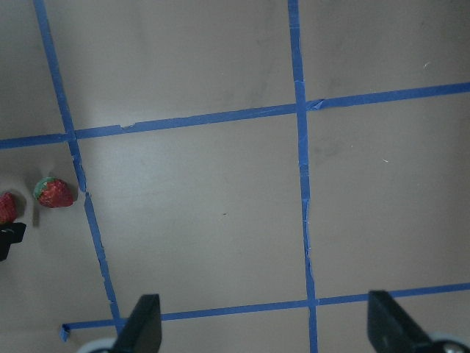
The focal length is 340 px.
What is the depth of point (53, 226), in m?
0.387
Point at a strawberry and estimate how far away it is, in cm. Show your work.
Location: (53, 194)
Opposite edges: (53, 177), (53, 207)
Apparent size = 207 - 177 = 30 px
Actual size ~ 3.1 cm
Depth = focal length * actual size / apparent size = 340 * 3.1 / 30 = 35.1 cm
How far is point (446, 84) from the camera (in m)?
0.342
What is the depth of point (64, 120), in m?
0.352
